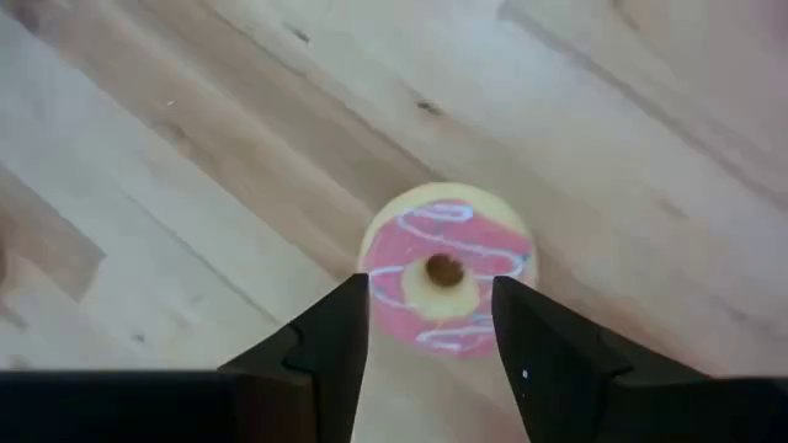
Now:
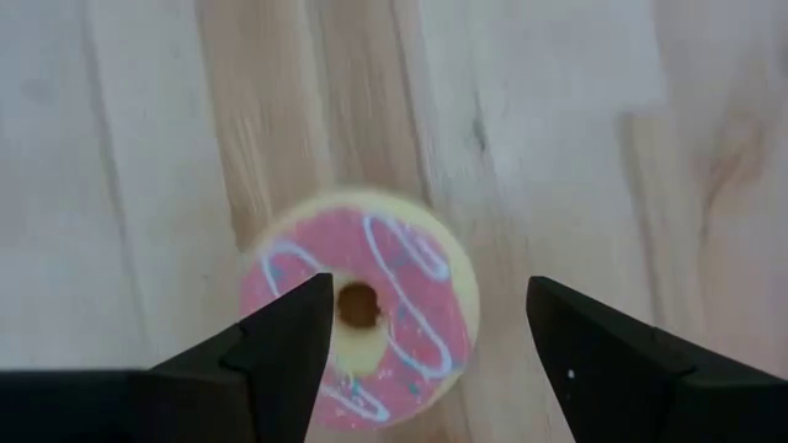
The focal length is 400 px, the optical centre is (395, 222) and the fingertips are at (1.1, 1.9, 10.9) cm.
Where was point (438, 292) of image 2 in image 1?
[475, 225]
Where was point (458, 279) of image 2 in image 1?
[483, 208]
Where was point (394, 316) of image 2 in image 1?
[465, 259]
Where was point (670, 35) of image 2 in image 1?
out of view
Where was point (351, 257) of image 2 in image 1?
[411, 247]
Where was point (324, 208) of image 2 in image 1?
[375, 234]
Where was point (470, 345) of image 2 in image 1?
[528, 238]
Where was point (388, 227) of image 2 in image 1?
[415, 214]
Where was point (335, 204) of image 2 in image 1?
[378, 227]
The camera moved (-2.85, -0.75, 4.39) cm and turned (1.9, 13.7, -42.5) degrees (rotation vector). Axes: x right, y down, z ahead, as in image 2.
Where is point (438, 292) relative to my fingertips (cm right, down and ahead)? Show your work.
Match in image 1: (475, 225)
Lens distortion: small
Corrected for the turn = (475, 225) rotated by (-1.9, -13.7, 42.5) degrees = (359, 256)
Parallax in x = 359 − 438 = -79 px
Pixels from centre = 359 − 395 = -36 px
Depth = (focal length × move right − pixels from centre × move ahead) / parallax = (400 × (-2.85) − (-36) × 4.39) / (-79) = (-1140 − (-158.04)) / (-79) = -981.96 / (-79) = 12.4 cm
Right of the camera = (x − centre x) × depth / focal length = (438 − 395) × 12.4 / 400 = 1.3 cm
Down from the camera = (y − centre y) × depth / focal length = (292 − 222) × 12.4 / 400 = 2.2 cm
From the fingertips = (right, down, depth) − fingertips = (1.3, 2.2, 12.4) − (1.1, 1.9, 10.9) = (0.2, 0.3, 1.5) cm
Between the fingers? maybe
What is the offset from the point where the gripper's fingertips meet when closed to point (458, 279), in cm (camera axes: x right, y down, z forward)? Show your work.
Match in image 1: (483, 208)
Lens distortion: small
Corrected for the turn = (483, 208) rotated by (-1.9, -13.7, 42.5) degrees = (376, 249)
Parallax in x = 376 − 458 = -82 px
Pixels from centre = 376 − 395 = -19 px
Depth = (focal length × move right − pixels from centre × move ahead) / parallax = (400 × (-2.85) − (-19) × 4.39) / (-82) = (-1140 − (-83.41)) / (-82) = -1056.59 / (-82) = 12.9 cm
Right of the camera = (x − centre x) × depth / focal length = (458 − 395) × 12.9 / 400 = 2.0 cm
Down from the camera = (y − centre y) × depth / focal length = (279 − 222) × 12.9 / 400 = 1.8 cm
From the fingertips = (right, down, depth) − fingertips = (2.0, 1.8, 12.9) − (1.1, 1.9, 10.9) = (0.9, -0.1, 2.0) cm
Between the fingers? no
